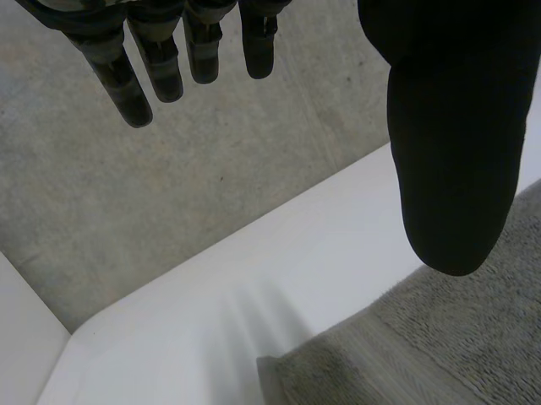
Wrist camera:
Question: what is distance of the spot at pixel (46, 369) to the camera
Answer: 459 millimeters.

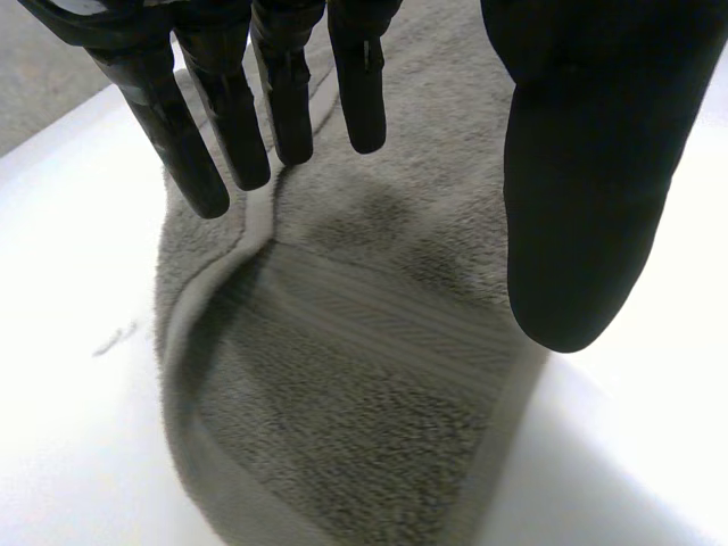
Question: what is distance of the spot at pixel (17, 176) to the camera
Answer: 522 millimeters.

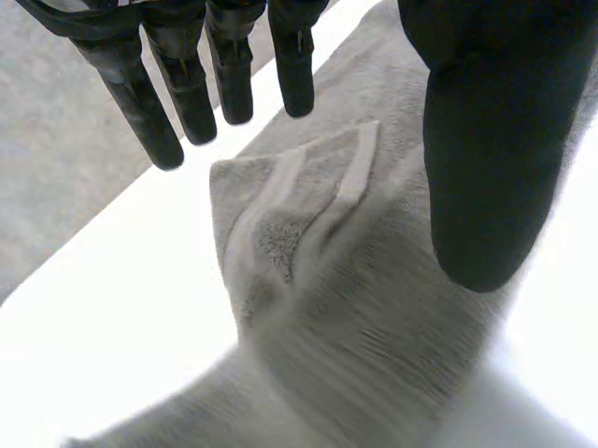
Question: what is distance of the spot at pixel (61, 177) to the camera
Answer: 605 millimeters.

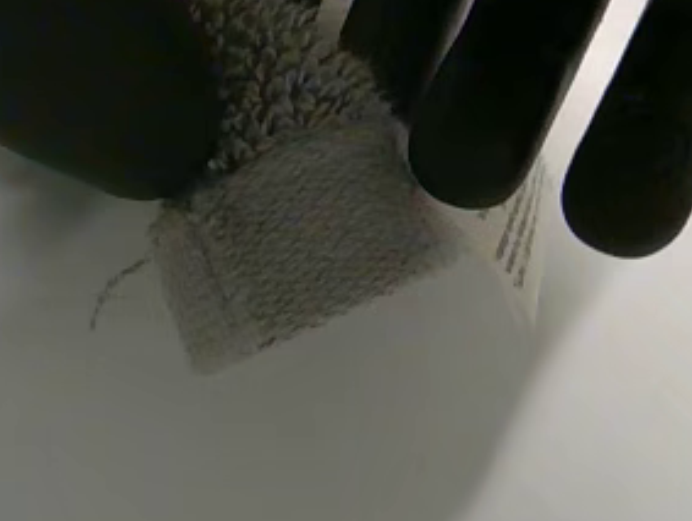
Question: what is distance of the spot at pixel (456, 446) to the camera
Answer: 162 millimeters.

